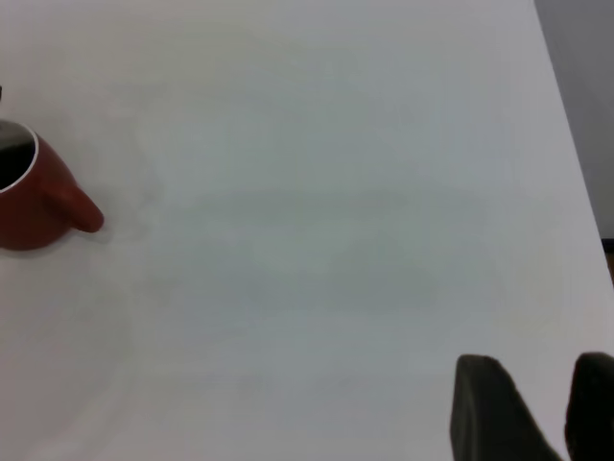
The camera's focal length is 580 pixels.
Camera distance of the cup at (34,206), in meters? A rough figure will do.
Somewhere near 0.47 m.

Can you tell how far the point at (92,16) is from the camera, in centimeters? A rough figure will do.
It's roughly 66 cm from the lens.

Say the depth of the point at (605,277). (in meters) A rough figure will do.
Depth: 0.51 m.

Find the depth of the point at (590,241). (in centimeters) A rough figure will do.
It's roughly 53 cm from the lens.

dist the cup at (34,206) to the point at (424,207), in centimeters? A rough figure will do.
I'd say 34 cm.

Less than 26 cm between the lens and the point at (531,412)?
no

